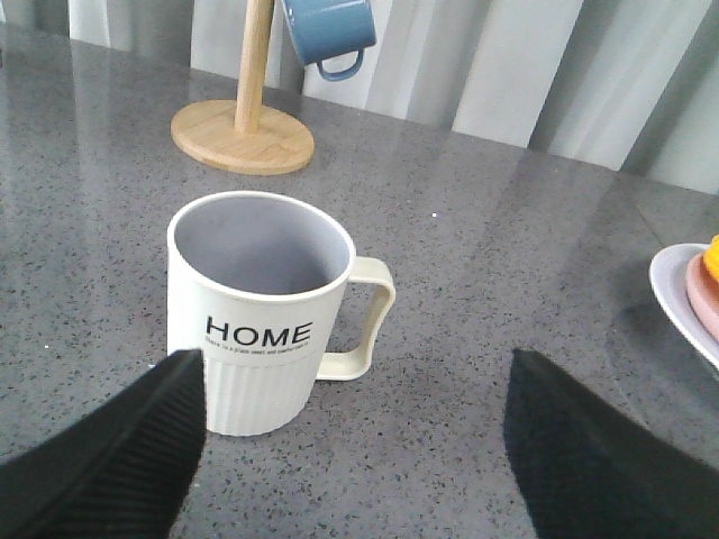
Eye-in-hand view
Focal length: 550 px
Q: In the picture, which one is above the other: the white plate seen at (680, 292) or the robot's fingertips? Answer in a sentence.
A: The white plate seen at (680, 292) appears above the robot's fingertips in the picture.
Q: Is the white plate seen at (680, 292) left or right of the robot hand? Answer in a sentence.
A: To reach the white plate seen at (680, 292), the hand has to go right.
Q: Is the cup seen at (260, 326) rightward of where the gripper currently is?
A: No
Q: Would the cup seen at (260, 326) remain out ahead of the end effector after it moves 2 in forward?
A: Yes
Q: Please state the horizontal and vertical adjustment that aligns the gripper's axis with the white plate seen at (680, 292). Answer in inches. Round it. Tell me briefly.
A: Move 9 in to the right and 4 in down.
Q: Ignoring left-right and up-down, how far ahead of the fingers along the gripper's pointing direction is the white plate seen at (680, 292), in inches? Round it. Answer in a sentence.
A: In the pointing direction, the distance still to close between the jaws and the white plate seen at (680, 292) is 11 in.
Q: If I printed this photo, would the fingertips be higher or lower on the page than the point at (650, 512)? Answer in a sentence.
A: The fingertips are higher in the photo.
